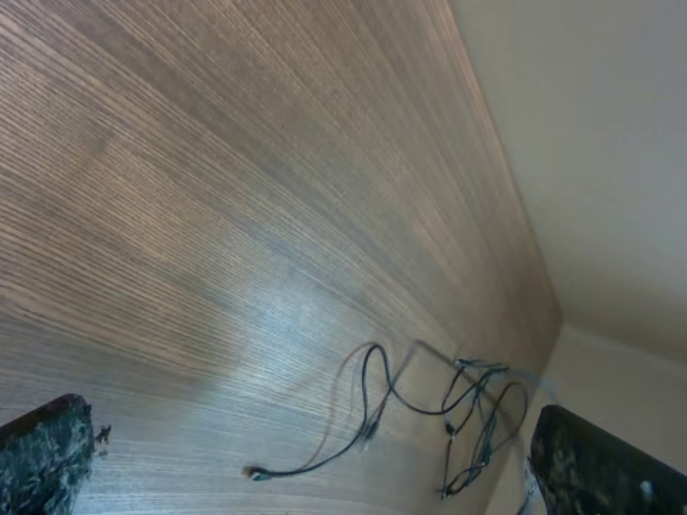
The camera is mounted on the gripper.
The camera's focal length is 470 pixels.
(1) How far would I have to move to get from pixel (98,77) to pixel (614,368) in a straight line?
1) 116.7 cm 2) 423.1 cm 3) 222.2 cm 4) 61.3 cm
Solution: 1
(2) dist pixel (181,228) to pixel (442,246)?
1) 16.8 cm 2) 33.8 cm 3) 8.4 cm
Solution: 2
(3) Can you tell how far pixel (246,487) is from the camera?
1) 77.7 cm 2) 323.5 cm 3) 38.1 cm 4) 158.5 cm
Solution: 3
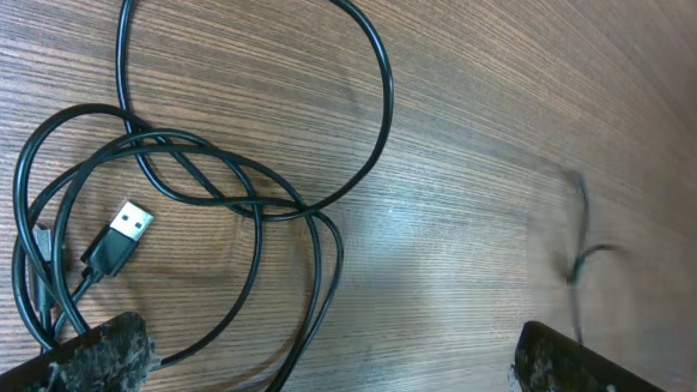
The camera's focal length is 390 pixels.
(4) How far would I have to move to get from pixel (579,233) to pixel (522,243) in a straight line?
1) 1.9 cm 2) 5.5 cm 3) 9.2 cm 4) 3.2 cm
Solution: 3
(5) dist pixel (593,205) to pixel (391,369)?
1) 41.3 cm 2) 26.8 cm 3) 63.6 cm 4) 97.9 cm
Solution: 2
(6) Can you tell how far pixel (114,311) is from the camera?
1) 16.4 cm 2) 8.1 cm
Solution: 1
